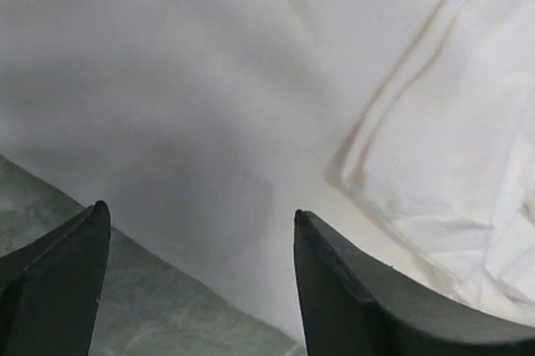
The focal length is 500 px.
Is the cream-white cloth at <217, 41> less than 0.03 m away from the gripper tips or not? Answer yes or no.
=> no
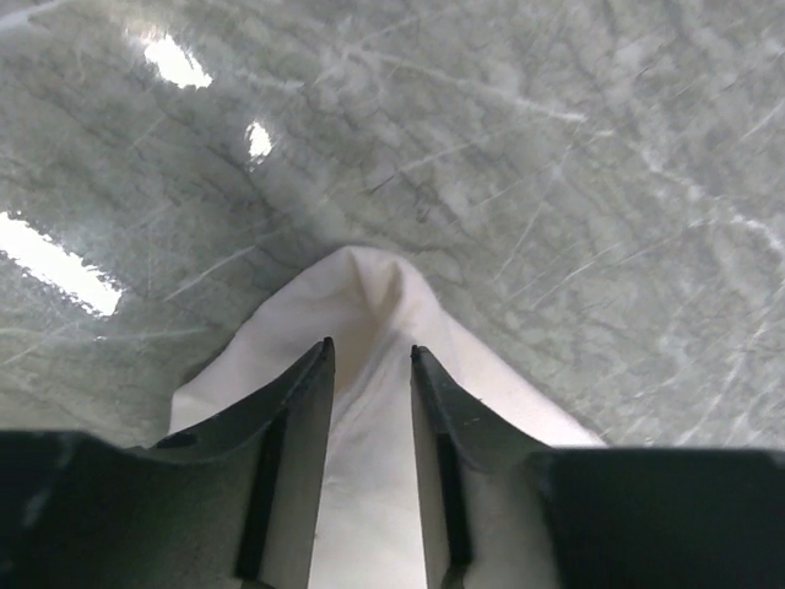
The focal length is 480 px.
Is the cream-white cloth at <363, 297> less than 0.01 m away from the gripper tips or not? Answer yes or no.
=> no
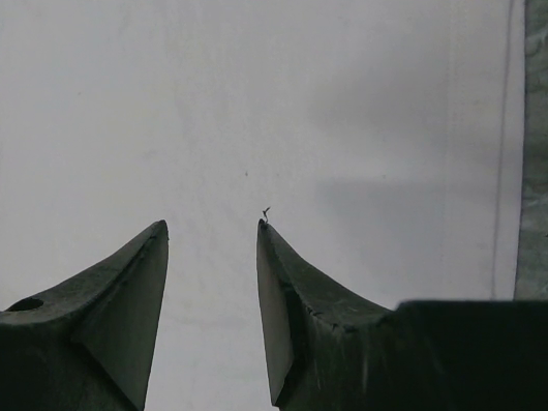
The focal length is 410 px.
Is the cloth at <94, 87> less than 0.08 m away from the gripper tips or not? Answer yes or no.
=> no
